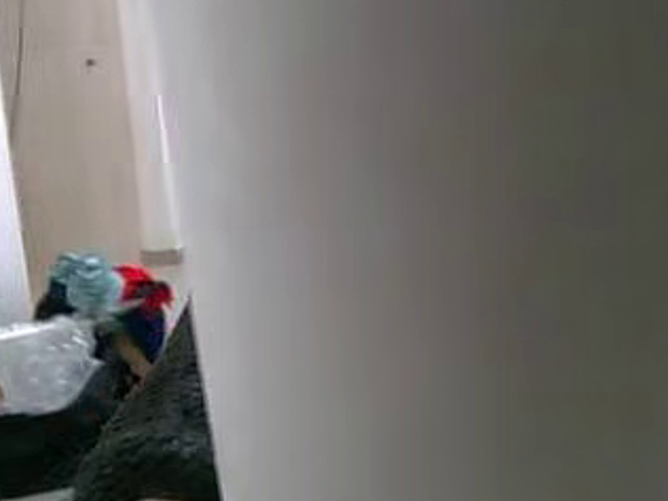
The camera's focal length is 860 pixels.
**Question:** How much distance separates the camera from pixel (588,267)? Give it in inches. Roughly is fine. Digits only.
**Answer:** 2

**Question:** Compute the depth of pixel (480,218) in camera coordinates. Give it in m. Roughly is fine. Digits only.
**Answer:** 0.05

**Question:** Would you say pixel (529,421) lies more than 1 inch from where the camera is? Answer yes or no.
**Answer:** yes

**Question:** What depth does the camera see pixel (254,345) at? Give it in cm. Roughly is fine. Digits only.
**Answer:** 6

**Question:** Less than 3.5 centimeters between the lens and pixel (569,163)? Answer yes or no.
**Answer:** no

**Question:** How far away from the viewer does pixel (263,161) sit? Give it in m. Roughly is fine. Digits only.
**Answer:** 0.05

